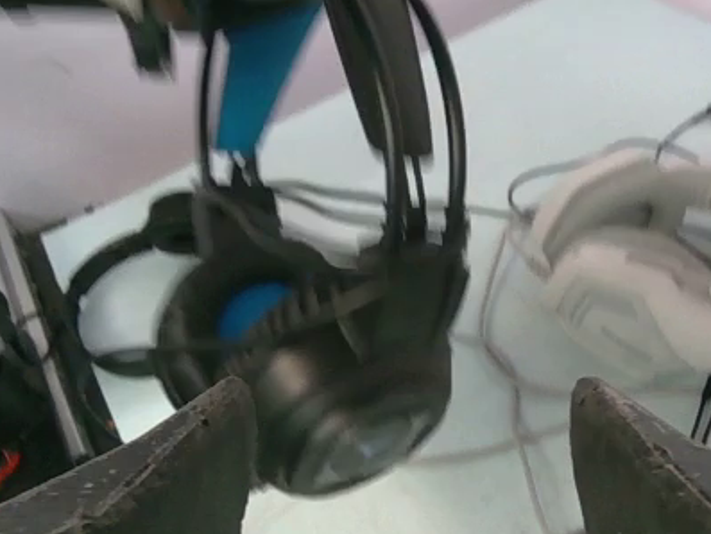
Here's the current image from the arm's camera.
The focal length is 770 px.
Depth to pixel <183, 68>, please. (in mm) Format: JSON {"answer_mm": 850}
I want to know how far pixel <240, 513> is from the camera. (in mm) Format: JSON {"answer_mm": 138}
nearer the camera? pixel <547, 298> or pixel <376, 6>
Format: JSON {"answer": "pixel <376, 6>"}
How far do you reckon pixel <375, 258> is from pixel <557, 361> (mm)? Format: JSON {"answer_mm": 309}
